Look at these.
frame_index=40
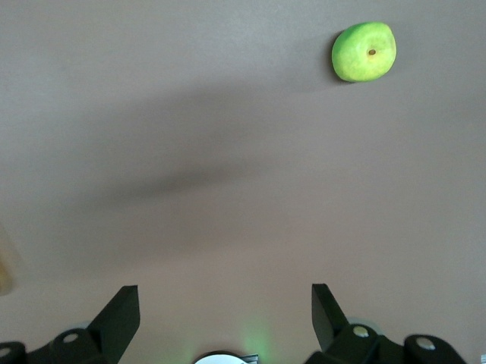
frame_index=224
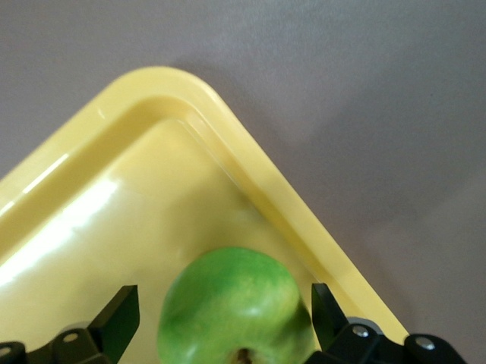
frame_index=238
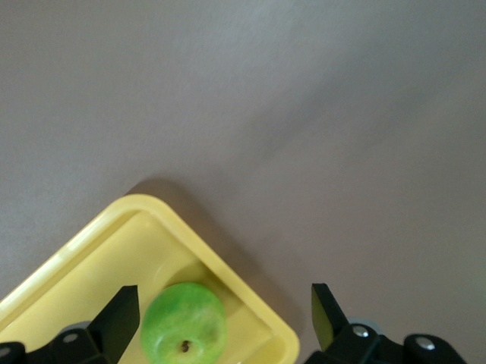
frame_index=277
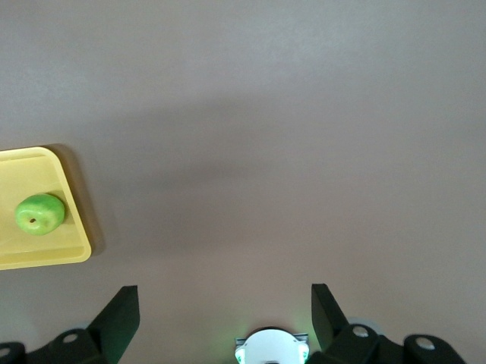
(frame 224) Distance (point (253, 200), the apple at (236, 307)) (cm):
7.0
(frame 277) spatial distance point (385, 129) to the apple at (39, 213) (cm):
68.1
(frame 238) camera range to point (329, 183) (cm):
31.5
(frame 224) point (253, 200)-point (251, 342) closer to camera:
point (251, 342)
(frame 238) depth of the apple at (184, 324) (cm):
25.2
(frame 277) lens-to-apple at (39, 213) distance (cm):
56.0
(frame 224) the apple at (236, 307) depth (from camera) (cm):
12.8
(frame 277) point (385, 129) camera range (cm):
55.7
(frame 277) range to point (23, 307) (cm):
73.5
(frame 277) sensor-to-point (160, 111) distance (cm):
55.4
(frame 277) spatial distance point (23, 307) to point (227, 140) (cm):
68.0
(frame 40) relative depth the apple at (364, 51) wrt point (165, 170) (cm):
-11.3
